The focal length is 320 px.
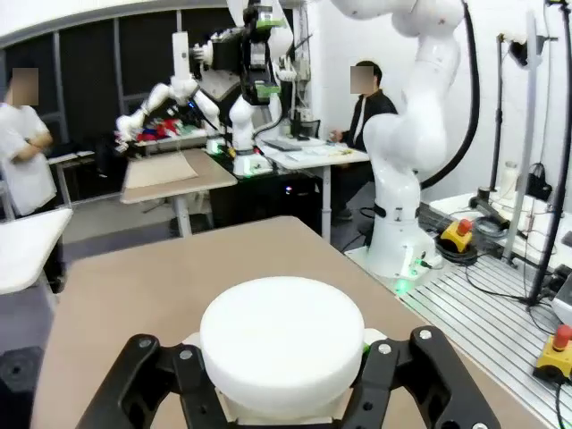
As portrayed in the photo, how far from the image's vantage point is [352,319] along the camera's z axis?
100mm

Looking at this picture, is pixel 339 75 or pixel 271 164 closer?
pixel 271 164

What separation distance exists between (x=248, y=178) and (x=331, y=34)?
125.22 inches

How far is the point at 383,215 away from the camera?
0.758 metres

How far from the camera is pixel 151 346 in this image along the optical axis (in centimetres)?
10.1

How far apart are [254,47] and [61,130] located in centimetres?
472.0

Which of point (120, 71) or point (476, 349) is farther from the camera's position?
point (120, 71)

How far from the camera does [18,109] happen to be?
1.401 meters

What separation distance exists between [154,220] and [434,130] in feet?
10.502

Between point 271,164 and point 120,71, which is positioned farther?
point 120,71

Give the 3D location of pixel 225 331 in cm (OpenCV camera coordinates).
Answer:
(-1.8, 3.4, 9.6)

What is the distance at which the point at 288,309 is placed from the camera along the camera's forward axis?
103 millimetres

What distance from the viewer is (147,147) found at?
3.525 m

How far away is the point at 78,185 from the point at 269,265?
4.367 meters

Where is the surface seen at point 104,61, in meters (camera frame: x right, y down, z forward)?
(-2.526, -2.229, 3.638)

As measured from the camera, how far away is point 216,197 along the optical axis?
2.252 m

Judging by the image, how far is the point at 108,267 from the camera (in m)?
0.654
